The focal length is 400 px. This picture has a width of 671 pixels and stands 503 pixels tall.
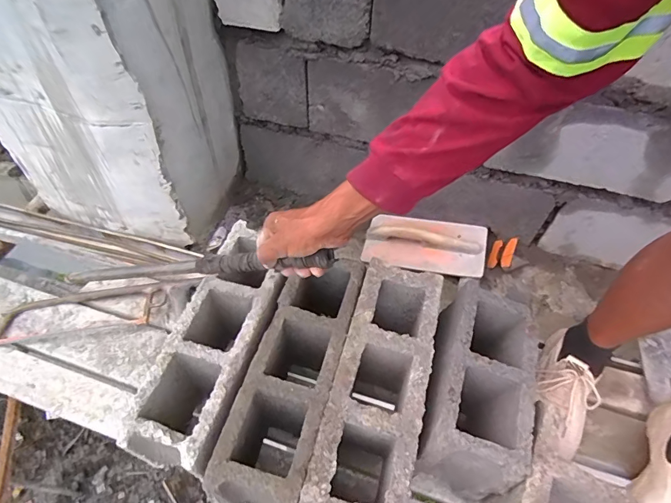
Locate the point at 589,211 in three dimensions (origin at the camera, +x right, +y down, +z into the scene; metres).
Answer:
(0.613, -0.096, 0.964)

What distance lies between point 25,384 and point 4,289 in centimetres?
27.9

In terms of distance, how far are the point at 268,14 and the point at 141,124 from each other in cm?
34.9

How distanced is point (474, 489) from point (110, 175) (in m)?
0.935

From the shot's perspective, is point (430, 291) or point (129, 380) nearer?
point (430, 291)

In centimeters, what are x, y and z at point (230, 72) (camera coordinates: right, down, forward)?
(-25.6, -43.8, 97.9)

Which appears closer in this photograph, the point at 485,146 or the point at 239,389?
the point at 485,146

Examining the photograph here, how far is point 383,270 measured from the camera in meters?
0.703

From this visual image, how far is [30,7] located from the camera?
0.594m

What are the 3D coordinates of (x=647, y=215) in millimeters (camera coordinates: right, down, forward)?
(719, -82, 919)

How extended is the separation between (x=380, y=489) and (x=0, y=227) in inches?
45.73

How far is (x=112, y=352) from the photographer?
83.9 cm

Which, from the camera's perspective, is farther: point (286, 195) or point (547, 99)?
point (286, 195)

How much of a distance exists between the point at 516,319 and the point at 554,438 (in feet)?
0.618

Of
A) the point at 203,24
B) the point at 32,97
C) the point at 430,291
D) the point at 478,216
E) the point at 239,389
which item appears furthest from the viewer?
the point at 478,216

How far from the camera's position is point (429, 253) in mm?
1056

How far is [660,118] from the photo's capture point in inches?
29.58

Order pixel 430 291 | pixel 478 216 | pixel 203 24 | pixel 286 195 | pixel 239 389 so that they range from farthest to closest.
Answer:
pixel 286 195 → pixel 478 216 → pixel 203 24 → pixel 430 291 → pixel 239 389

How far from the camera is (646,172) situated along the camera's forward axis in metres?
0.837

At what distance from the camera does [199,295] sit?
67.5 centimetres

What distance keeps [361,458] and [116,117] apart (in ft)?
2.515

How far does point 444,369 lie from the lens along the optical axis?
0.615 metres

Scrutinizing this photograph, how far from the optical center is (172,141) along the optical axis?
0.859 metres
